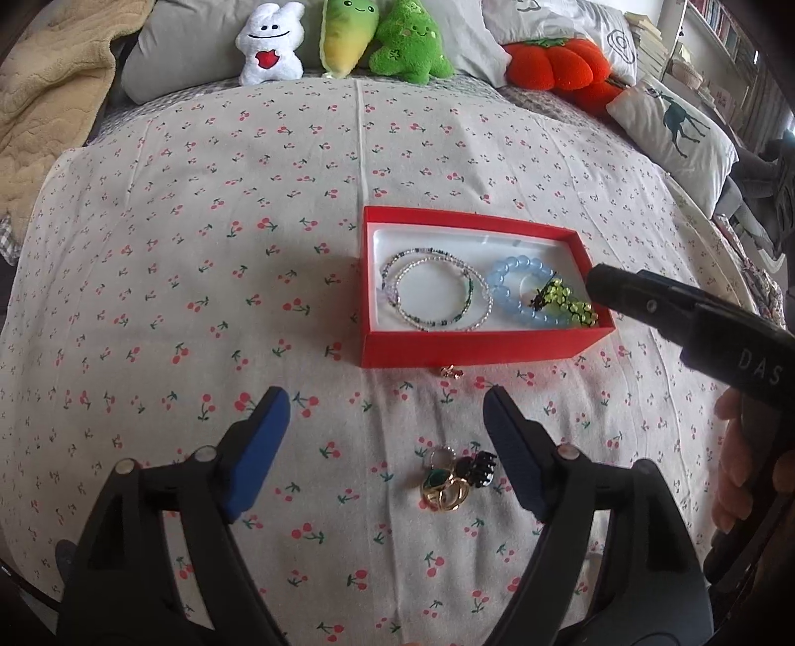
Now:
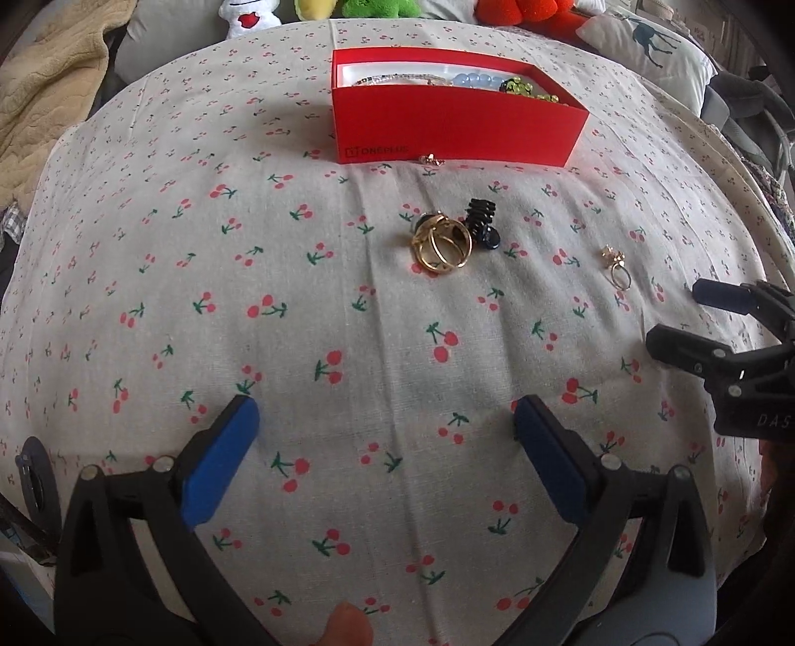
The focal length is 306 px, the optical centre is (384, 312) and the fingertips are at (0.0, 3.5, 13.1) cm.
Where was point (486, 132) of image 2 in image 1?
[509, 352]
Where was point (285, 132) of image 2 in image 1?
[304, 309]
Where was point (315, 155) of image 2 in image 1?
[337, 353]
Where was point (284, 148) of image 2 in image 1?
[305, 338]
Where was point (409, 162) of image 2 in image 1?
[429, 374]
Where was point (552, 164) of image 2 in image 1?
[562, 356]
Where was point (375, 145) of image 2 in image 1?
[400, 362]
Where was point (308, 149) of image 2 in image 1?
[329, 343]
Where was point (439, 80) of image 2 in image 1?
[474, 271]
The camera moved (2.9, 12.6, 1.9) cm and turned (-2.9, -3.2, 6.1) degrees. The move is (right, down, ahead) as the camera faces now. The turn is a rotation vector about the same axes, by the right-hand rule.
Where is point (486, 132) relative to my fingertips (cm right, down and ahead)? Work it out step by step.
Same point in image 1: (509, 352)
Lens distortion: too large to triangulate
Estimated depth ≈ 16.7 cm
Right of the camera ≈ 6.7 cm
Down from the camera ≈ -11.7 cm
Offset = (right, down, depth) - fingertips = (6.7, -11.7, 16.7) - (0.0, 3.5, 13.1) = (6.7, -15.2, 3.6) cm
Would the fingertips close on that exact spot? no
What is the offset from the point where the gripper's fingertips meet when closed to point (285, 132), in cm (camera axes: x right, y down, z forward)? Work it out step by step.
Same point in image 1: (304, 309)
Lens distortion: too large to triangulate
Estimated depth ≈ 19.1 cm
Right of the camera ≈ -7.4 cm
Down from the camera ≈ -13.4 cm
Offset = (right, down, depth) - fingertips = (-7.4, -13.4, 19.1) - (0.0, 3.5, 13.1) = (-7.4, -16.9, 6.0) cm
Would the fingertips close on that exact spot? no
